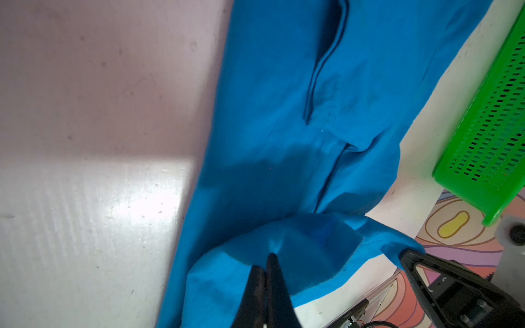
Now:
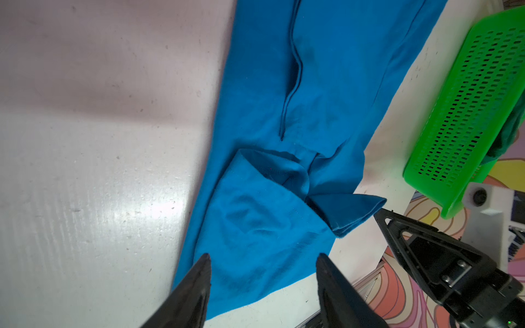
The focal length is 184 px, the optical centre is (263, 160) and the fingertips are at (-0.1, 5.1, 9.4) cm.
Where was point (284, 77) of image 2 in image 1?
[316, 34]
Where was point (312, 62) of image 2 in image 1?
[359, 10]
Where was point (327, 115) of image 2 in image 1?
[367, 93]
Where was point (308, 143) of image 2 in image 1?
[341, 129]
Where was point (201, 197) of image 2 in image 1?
[197, 198]
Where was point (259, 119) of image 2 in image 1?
[279, 92]
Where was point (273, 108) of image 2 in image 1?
[299, 77]
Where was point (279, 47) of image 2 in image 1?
out of view
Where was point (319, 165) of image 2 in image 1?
[349, 160]
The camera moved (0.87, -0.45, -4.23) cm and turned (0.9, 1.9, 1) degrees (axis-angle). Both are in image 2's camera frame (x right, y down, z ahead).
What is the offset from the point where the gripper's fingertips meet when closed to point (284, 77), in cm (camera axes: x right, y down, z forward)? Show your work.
In image 1: (316, 34)
Lens distortion: small
Without the rotation = (316, 34) rotated by (-0.9, -1.9, -1) degrees = (307, 38)
Shift in y = 38 − 77 = -39 px
Pixels from centre = 38 − 160 = -122 px
Depth = (focal length × move down − pixels from centre × move ahead) ÷ shift = (184 × (-0.45) − (-122) × (-4.23)) ÷ (-39) = (-82.8 − 516.06) ÷ (-39) = -598.86 ÷ (-39) = 15.4 cm
Right of the camera ≈ 1.8 cm
Down from the camera ≈ -6.5 cm
Offset = (right, down, depth) − fingertips = (1.8, -6.5, 15.4) − (-0.1, 5.1, 9.4) = (1.9, -11.6, 6.0) cm
Between the fingers? no
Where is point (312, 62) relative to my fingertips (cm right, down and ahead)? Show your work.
In image 1: (359, 10)
Lens distortion: small
Without the rotation = (359, 10) rotated by (-0.9, -1.9, -1) degrees = (348, 16)
Shift in y = 16 − 62 = -46 px
Pixels from centre = 16 − 160 = -144 px
Depth = (focal length × move down − pixels from centre × move ahead) ÷ shift = (184 × (-0.45) − (-144) × (-4.23)) ÷ (-46) = (-82.8 − 609.12) ÷ (-46) = -691.92 ÷ (-46) = 15.0 cm
Right of the camera ≈ 4.0 cm
Down from the camera ≈ -7.5 cm
Offset = (right, down, depth) − fingertips = (4.0, -7.5, 15.0) − (-0.1, 5.1, 9.4) = (4.1, -12.6, 5.6) cm
Between the fingers? no
